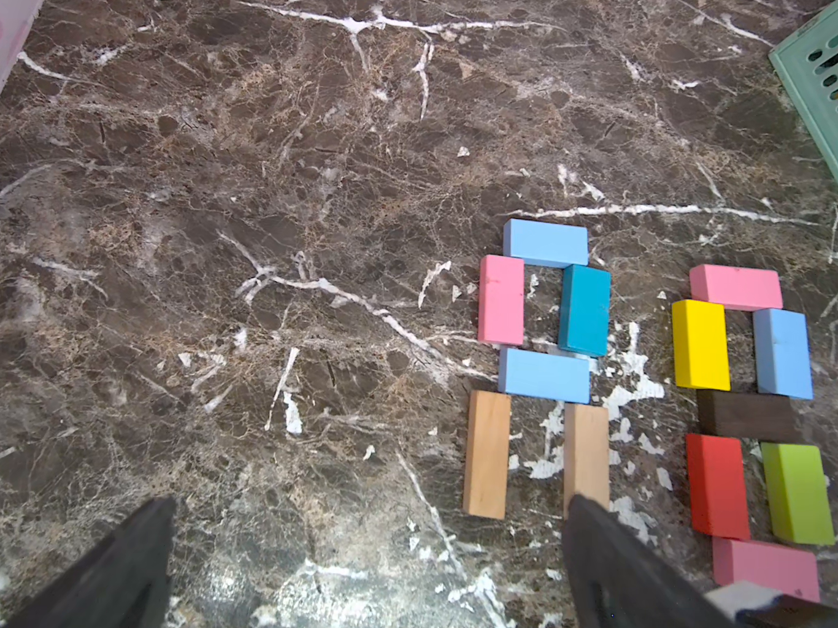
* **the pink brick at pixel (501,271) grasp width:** 3.3 centimeters
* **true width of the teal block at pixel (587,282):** 3.5 centimeters
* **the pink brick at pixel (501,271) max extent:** 6.1 centimeters
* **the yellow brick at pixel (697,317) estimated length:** 6.0 centimeters
